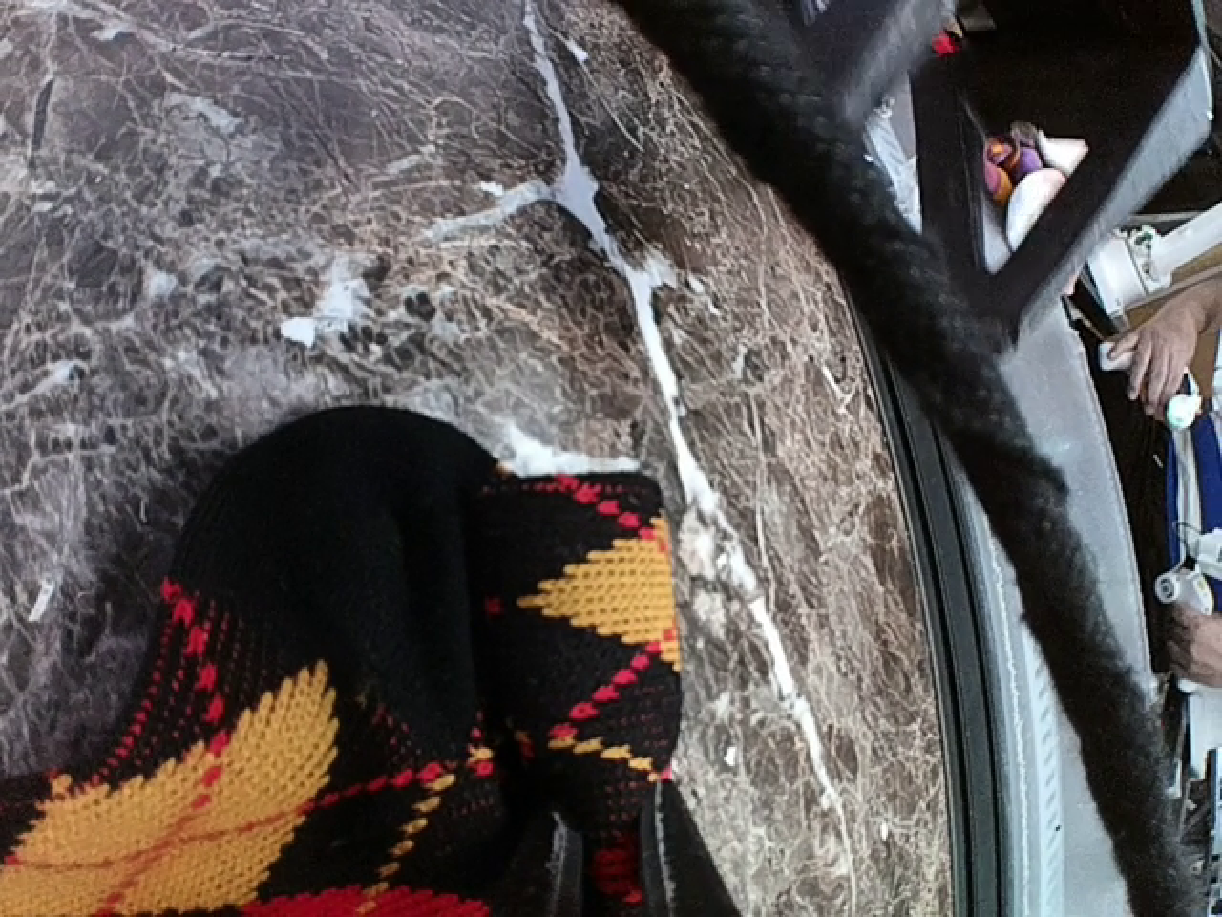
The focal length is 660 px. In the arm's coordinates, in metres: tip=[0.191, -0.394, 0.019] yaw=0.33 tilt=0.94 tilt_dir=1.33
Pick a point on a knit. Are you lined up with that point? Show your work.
Knit: at (405, 698)
Spot straight below the gripper: (569, 798)
Offset right in the image ≈ -0.033 m
Offset up in the image ≈ 0.019 m
Image right, in the arm's axes = (cos(yaw), sin(yaw)) = (cos(0.33), sin(0.33)) = (0.946, 0.324)
Image up, in the arm's axes = (-sin(yaw), cos(yaw)) = (-0.324, 0.946)
Move = offset right × image right + offset up × image up = -0.033 × (0.946, 0.324) + 0.019 × (-0.324, 0.946) = (-0.037, 0.007) m
Goal = tip + move = (0.191, -0.394) + (-0.037, 0.007) = (0.154, -0.387) m
Distance to move = √((-0.037)² + 0.007²) = 0.038 m
Lined up (within 0.02 m)? 0.038 ≥ 0.02, so no
